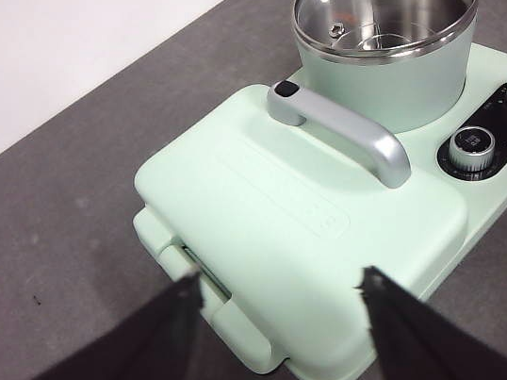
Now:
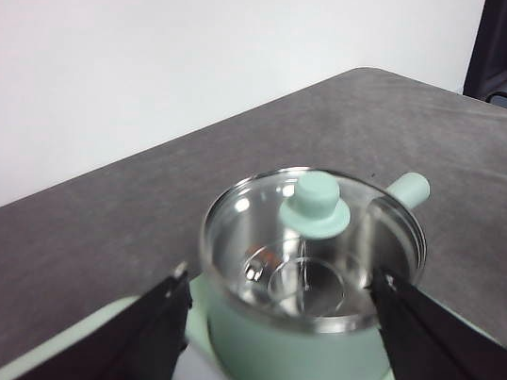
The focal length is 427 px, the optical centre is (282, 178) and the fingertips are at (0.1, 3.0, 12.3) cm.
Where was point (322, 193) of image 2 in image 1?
out of view
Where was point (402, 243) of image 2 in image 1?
out of view
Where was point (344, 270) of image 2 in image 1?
[413, 36]
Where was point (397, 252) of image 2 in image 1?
[451, 2]
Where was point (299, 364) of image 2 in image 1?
[385, 90]
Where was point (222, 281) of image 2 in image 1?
[318, 45]
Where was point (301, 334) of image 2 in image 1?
[382, 63]
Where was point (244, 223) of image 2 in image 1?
[329, 13]
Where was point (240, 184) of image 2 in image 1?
out of view
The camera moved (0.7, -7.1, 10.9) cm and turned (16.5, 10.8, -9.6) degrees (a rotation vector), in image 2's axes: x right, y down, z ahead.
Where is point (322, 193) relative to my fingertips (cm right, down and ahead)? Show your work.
Same point in image 1: out of view, so can't triangulate
Estimated depth ≈ 28.2 cm
Right of the camera = (x - centre x) × depth / focal length = (322 - 282) × 28.2 / 427 = 2.6 cm
Down from the camera = (y - centre y) × depth / focal length = (193 - 178) × 28.2 / 427 = 1.0 cm
From the fingertips = (right, down, depth) - fingertips = (2.6, 1.0, 28.2) - (0.1, 3.0, 12.3) = (2.5, -2.0, 15.9) cm
Would closing now pinch that exact spot? no
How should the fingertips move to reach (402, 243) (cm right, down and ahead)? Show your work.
Same point in image 1: out of view, so can't triangulate
Estimated depth ≈ 32.7 cm
Right of the camera = (x - centre x) × depth / focal length = (402 - 282) × 32.7 / 427 = 9.2 cm
Down from the camera = (y - centre y) × depth / focal length = (243 - 178) × 32.7 / 427 = 5.0 cm
From the fingertips = (right, down, depth) - fingertips = (9.2, 5.0, 32.7) - (0.1, 3.0, 12.3) = (9.1, 2.0, 20.4) cm
Would closing now pinch that exact spot? no
